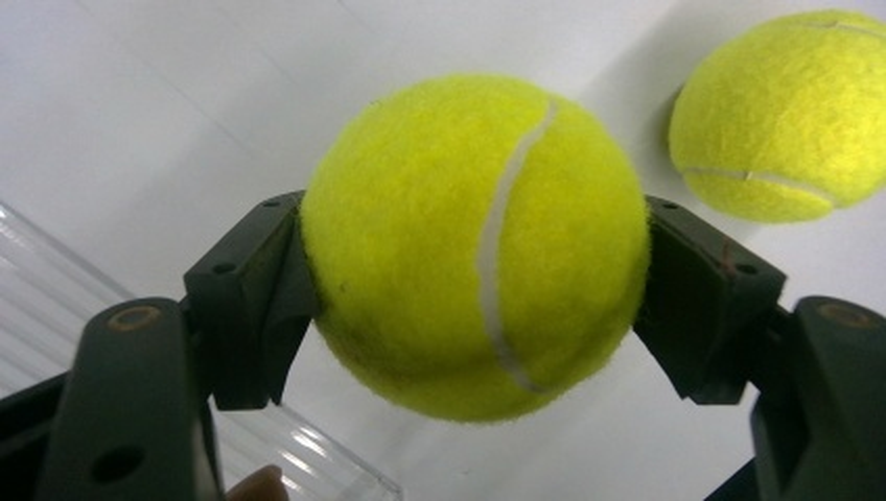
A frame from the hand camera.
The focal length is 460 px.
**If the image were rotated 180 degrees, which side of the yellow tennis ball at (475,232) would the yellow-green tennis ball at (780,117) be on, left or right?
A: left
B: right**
A

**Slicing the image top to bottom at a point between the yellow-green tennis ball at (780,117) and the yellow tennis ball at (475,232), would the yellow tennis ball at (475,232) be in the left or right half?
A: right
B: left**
B

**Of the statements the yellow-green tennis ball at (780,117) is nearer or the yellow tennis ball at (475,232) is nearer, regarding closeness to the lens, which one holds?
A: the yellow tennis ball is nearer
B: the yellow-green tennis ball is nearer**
A

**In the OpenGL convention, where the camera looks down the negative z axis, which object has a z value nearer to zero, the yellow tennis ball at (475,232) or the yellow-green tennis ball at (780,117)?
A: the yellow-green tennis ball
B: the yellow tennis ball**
B

